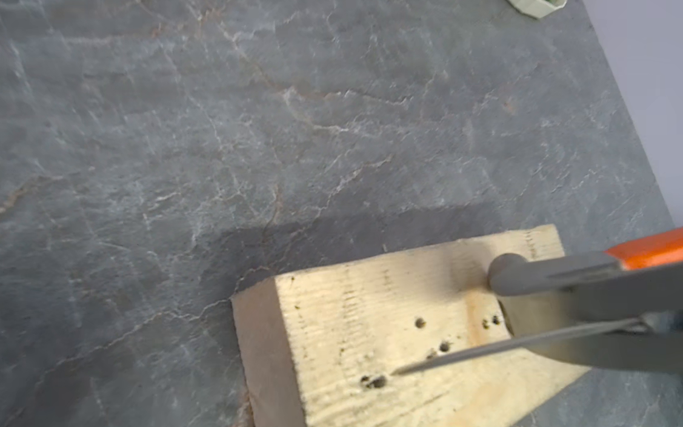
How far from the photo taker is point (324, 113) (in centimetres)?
22.8

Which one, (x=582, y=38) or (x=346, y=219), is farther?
(x=582, y=38)

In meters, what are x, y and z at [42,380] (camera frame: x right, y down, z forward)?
(-0.093, 0.048, 0.115)

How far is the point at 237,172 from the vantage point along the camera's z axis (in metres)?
0.18

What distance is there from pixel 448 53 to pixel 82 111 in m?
0.27

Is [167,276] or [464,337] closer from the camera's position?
[167,276]

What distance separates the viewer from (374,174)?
0.24 metres

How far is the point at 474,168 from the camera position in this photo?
0.994 ft

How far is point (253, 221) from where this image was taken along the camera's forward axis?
17.9cm

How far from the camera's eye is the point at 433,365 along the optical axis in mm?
156

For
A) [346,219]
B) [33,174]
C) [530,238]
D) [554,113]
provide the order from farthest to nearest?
[554,113], [530,238], [346,219], [33,174]

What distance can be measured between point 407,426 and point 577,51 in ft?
1.70

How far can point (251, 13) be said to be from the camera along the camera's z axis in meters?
0.22

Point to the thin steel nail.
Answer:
(504, 344)

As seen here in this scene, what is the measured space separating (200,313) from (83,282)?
1.66 inches

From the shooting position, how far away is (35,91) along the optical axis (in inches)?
5.53

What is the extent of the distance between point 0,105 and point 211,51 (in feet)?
0.30

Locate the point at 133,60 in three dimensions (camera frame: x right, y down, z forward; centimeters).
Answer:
(-8.8, -6.0, 16.8)
